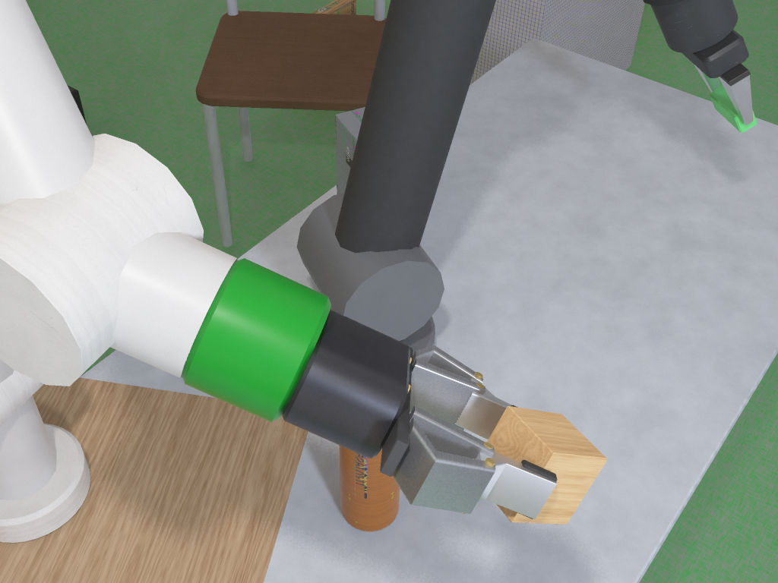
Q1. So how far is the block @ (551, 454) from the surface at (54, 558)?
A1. 53.7 centimetres.

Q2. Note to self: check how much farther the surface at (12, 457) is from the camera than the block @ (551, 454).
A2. 32.5 centimetres.

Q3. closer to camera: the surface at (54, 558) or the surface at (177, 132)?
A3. The surface at (54, 558).

